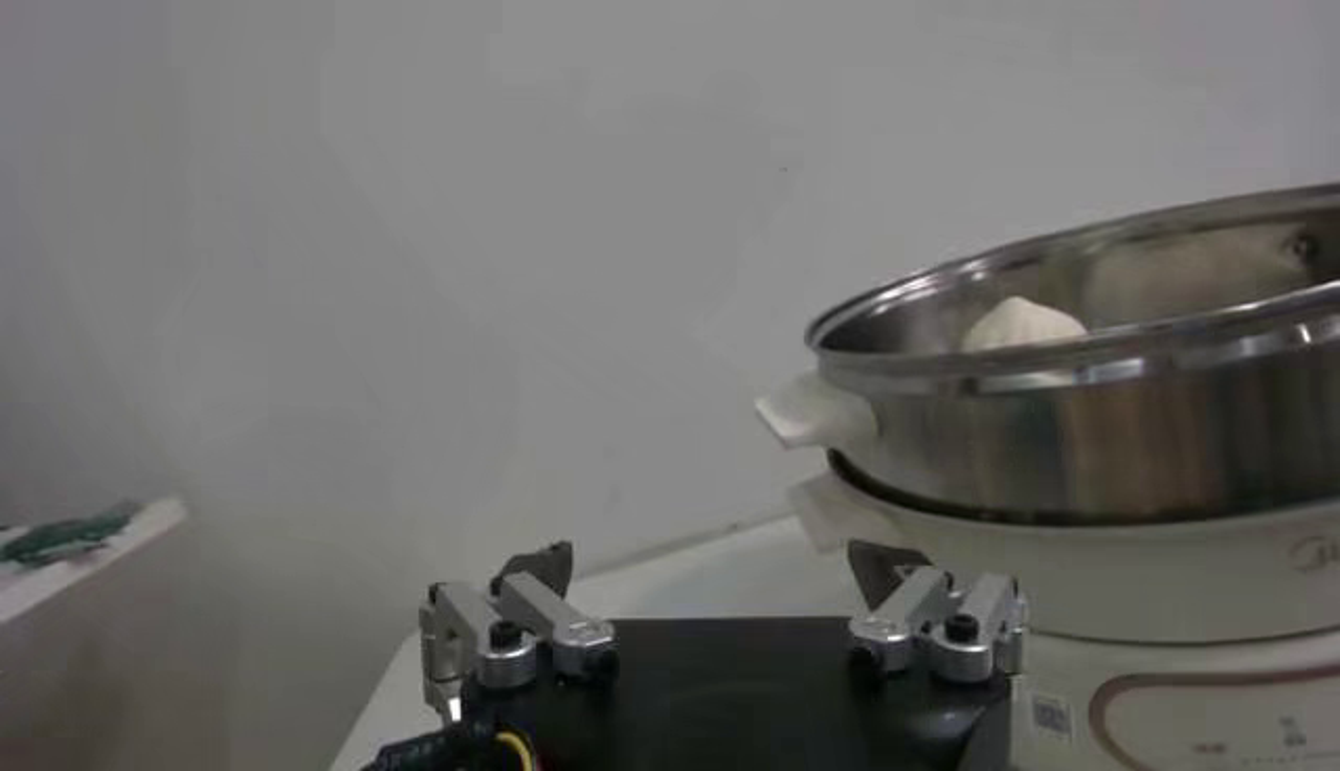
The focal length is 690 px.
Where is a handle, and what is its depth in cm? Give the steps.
Pixel: (817, 415)
Edges: (769, 428), (860, 398)
Apparent span = √((860 - 769)² + (428 - 398)²) = 96 px
Real span ≈ 4.5 cm
Distance = focal length · real span / apparent span = 690 · 4.5 / 96 = 32.3 cm
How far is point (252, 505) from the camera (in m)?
0.658
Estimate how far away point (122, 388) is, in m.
0.624
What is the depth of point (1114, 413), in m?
0.241
